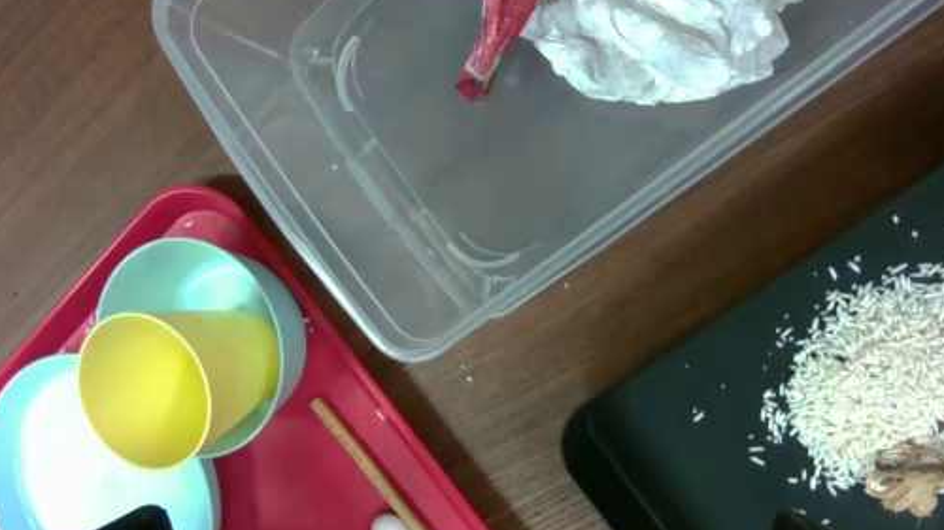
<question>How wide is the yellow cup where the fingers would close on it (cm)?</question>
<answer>8.9</answer>
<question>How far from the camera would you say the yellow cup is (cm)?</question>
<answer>30.9</answer>
